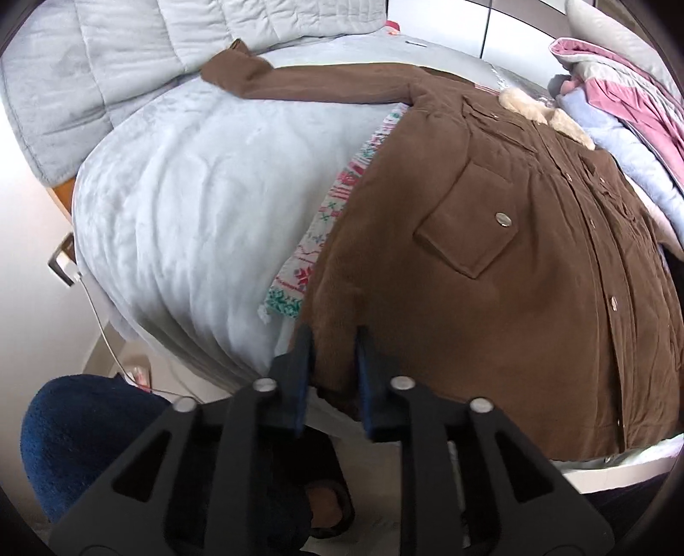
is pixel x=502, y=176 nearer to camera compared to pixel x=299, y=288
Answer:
no
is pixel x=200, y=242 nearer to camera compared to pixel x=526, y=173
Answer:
yes
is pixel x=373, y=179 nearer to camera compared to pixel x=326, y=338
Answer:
no
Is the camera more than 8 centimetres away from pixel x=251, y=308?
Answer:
yes
